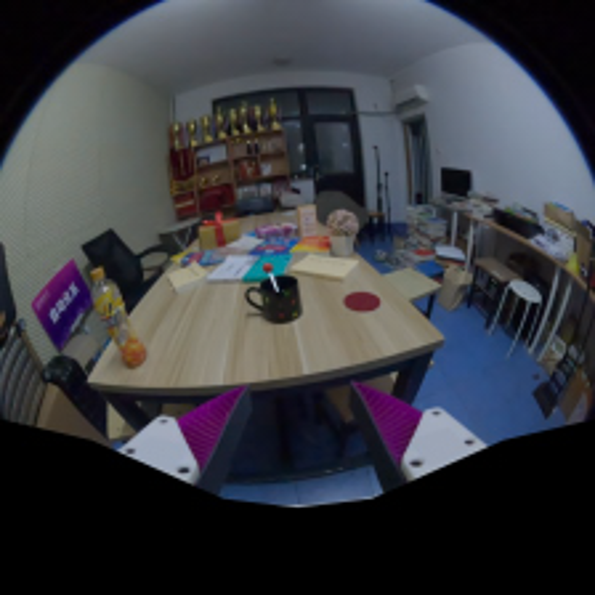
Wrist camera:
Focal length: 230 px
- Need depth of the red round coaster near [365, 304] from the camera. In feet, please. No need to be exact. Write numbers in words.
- Two feet
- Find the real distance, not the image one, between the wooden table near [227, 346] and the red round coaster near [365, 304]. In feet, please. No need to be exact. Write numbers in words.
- One foot
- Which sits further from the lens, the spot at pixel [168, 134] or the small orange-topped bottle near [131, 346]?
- The spot at pixel [168, 134]
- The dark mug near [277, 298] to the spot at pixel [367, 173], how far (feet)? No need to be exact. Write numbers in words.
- Twelve feet
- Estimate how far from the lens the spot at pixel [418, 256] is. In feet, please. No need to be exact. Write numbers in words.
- Seven feet
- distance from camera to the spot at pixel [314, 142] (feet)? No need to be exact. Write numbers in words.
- Ten feet
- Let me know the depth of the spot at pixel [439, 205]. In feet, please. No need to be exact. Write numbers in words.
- Seven feet
